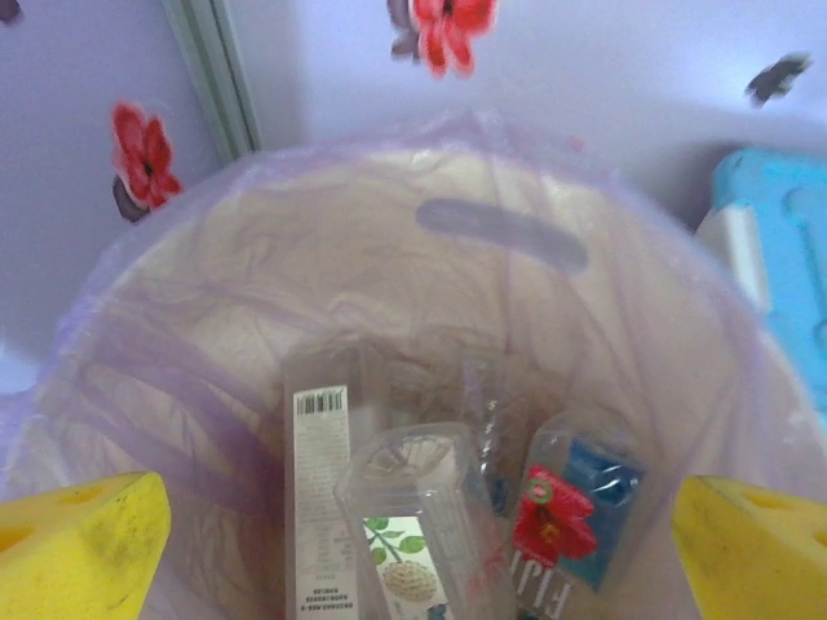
Suppose someone rolled the red label near x=552, y=528 directly at the barcode near x=331, y=399. Would it head toward the left or right of the photo?
a) left
b) right
a
If a robot asked for the leftmost of the barcode near x=331, y=399 and the red label near x=552, y=528 picked the barcode near x=331, y=399, did it make a mistake?
a) no
b) yes
a
With y measured upward from the image's bottom edge, which of the barcode near x=331, y=399 or the red label near x=552, y=528 comes first when sorting by y ascending?
a) the red label
b) the barcode
a
